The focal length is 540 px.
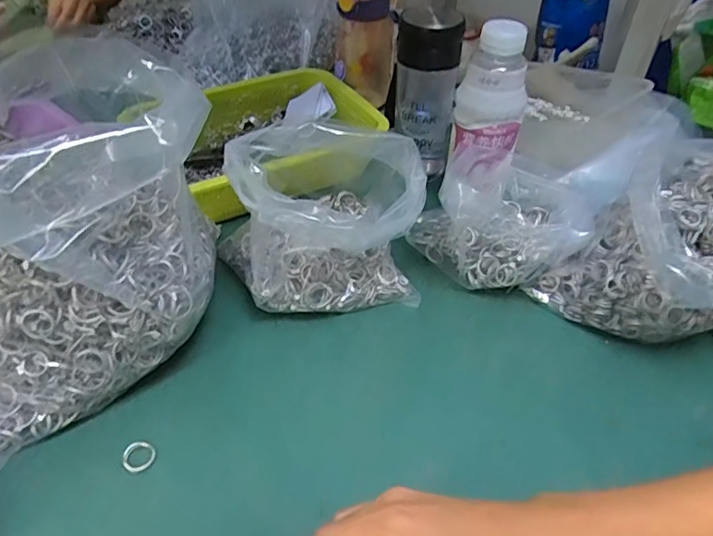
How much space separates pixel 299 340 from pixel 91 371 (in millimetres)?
170

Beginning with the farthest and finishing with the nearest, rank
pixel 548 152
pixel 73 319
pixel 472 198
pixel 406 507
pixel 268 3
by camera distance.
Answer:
pixel 268 3
pixel 548 152
pixel 472 198
pixel 73 319
pixel 406 507

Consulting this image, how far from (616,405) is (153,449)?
0.355m

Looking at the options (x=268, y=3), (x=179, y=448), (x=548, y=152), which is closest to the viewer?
(x=179, y=448)

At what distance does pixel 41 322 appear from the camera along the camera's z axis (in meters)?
0.342

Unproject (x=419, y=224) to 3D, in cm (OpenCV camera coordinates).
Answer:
(6.7, -4.7, 57.1)

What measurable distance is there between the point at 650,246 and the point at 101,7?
1.060 metres

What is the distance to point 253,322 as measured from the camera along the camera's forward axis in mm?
483

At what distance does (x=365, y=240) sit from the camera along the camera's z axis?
1.347 ft

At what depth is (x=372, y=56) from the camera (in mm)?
737

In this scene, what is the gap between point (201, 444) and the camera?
40.1cm

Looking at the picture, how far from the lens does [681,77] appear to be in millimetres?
1507

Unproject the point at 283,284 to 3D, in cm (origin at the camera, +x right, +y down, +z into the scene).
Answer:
(-6.2, 1.4, 45.9)

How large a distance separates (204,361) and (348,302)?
13.3cm

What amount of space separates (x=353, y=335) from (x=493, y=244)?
0.158 meters

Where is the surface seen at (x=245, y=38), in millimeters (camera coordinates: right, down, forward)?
(-165, -341, 798)

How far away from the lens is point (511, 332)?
0.473 meters

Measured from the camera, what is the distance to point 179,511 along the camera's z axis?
1.186ft

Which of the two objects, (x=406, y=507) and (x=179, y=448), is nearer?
(x=406, y=507)

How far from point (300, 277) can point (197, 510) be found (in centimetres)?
19.5

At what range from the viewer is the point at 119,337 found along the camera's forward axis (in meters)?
0.371

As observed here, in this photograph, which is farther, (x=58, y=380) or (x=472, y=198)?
(x=472, y=198)
